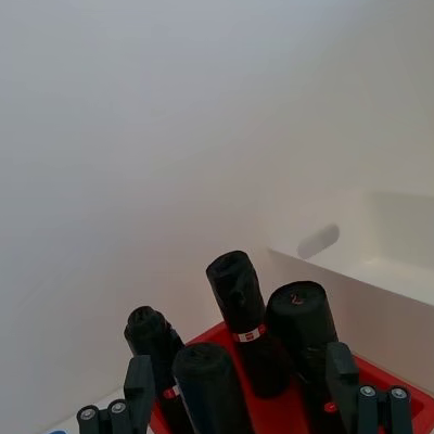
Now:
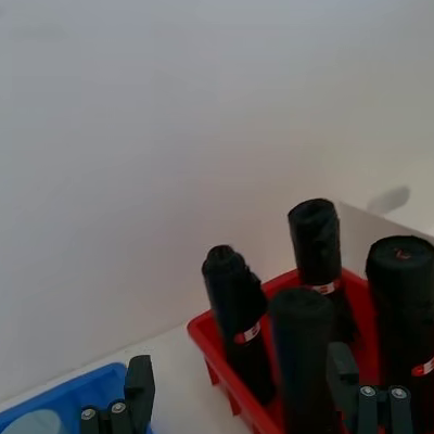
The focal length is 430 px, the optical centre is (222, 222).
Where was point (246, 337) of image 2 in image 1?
[175, 392]
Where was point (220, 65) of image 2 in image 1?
[140, 135]
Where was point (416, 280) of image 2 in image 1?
[309, 323]
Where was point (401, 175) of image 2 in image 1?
[328, 215]
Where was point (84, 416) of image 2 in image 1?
on the gripper
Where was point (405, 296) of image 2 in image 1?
[302, 339]
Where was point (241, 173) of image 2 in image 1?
[173, 230]
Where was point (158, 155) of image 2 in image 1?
[89, 224]
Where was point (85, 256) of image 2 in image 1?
[25, 328]
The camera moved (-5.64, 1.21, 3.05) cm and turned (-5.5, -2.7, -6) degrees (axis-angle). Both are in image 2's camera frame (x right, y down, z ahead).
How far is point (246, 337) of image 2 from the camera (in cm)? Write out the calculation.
Same point in image 1: (175, 392)
Lens distortion: small
Without the rotation = (175, 392) rotated by (5.5, 2.7, 6) degrees = (182, 341)
Parallax in x = 182 - 246 = -64 px
Pixels from centre = 182 - 222 = -40 px
Depth = (focal length * move right - pixels from centre * move ahead) / parallax = (430 * (-5.64) - (-40) * 3.05) / (-64) = (-2425.2 - (-122)) / (-64) = -2303.2 / (-64) = 36.0 cm
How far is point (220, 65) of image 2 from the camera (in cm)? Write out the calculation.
Same point in image 1: (140, 135)
Lens distortion: small
Without the rotation = (140, 135) rotated by (5.5, 2.7, 6) degrees = (171, 85)
Parallax in x = 171 - 220 = -49 px
Pixels from centre = 171 - 222 = -51 px
Depth = (focal length * move right - pixels from centre * move ahead) / parallax = (430 * (-5.64) - (-51) * 3.05) / (-49) = (-2425.2 - (-155.55)) / (-49) = -2269.65 / (-49) = 46.3 cm
